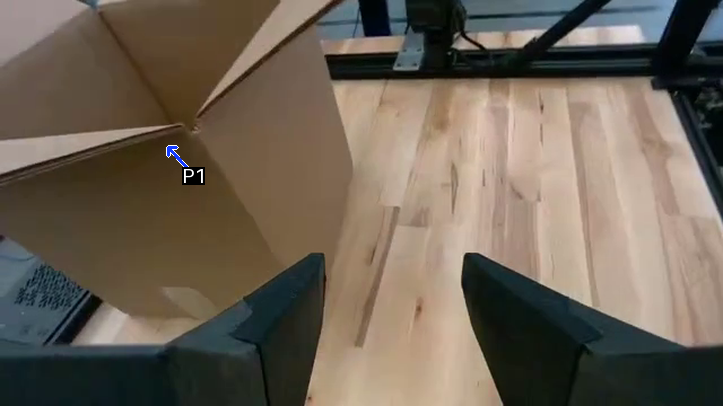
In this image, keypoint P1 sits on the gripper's left.
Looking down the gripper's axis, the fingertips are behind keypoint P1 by 11.9cm.
